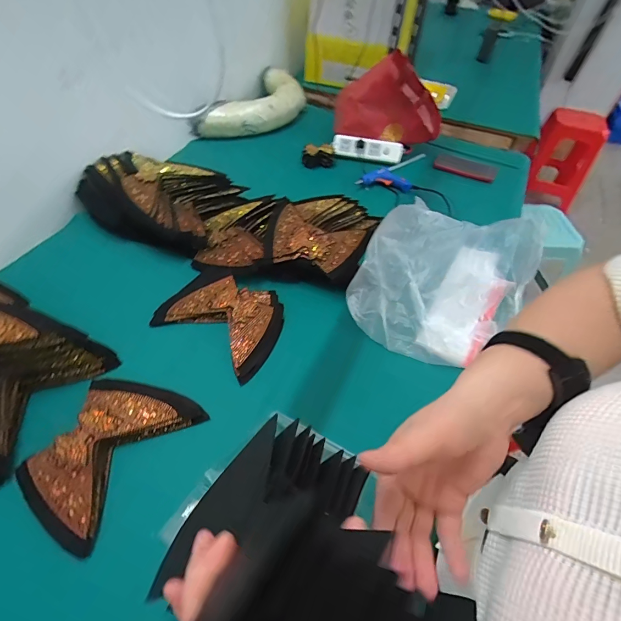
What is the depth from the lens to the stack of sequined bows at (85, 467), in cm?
51.0
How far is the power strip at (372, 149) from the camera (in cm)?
103.2
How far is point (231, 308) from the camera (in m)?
0.656
